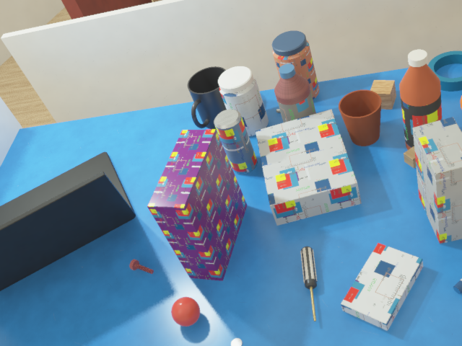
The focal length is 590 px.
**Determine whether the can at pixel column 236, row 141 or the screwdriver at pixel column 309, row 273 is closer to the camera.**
the screwdriver

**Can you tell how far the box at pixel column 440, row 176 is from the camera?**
about 83.7 cm

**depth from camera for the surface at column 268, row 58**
about 149.0 cm

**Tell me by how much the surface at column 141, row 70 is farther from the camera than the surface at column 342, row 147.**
about 48.3 cm

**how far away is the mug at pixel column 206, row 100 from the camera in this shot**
about 124.5 cm

